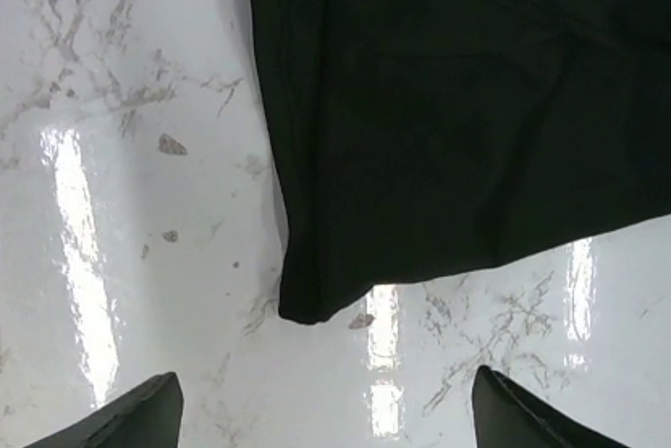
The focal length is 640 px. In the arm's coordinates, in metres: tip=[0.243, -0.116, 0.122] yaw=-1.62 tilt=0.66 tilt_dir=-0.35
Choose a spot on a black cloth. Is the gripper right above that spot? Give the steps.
Black cloth: at (492, 92)
Going straight down, the gripper lands at: (263, 286)
Error right in the picture: about 0.093 m
Error up in the picture: about 0.076 m
Picture right, in the arm's axes = (cos(yaw), sin(yaw)) = (cos(-1.62), sin(-1.62)) = (-0.049, -0.999)
Picture up, in the arm's axes = (-sin(yaw), cos(yaw)) = (0.999, -0.049)
Move = error right * picture right + error up * picture up = 0.093 * (-0.049, -0.999) + 0.076 * (0.999, -0.049) = (0.071, -0.097) m
Target = tip + move = (0.243, -0.116) + (0.071, -0.097) = (0.314, -0.213) m
Distance to move = sqrt(0.071^2 + (-0.097)^2) = 0.120 m
Lined up (within 0.02 m)? 0.120 >= 0.02, so no
